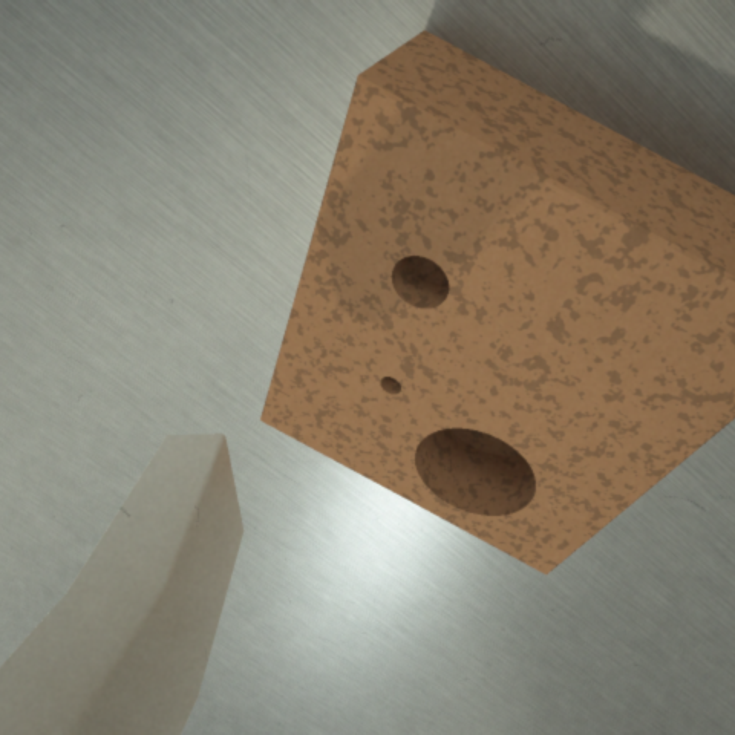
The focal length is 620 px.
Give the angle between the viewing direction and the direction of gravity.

~46°

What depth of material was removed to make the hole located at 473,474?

~1.9 centimeters

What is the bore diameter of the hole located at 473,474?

~2.7 centimeters

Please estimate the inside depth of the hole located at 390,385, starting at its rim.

~0.4 centimeters

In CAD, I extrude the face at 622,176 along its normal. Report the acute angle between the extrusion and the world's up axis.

~90°

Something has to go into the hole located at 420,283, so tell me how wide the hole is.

~1.1 centimeters

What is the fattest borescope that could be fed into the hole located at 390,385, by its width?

~0.5 centimeters

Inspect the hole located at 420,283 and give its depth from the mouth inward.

~0.9 centimeters

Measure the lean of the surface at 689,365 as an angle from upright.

~90°

